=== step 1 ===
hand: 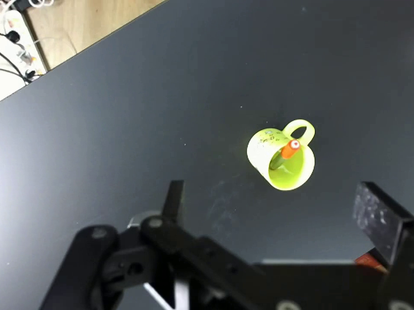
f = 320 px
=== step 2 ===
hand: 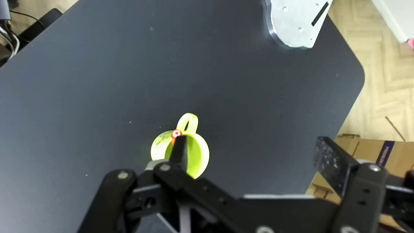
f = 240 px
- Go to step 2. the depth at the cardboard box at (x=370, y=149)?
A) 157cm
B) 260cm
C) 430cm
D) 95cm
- A
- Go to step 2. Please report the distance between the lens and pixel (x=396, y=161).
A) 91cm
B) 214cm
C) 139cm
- C
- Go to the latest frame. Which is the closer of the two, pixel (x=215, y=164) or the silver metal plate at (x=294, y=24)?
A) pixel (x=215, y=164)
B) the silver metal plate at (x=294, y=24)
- A
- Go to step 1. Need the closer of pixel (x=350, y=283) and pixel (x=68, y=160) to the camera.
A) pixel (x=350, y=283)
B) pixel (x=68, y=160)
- A
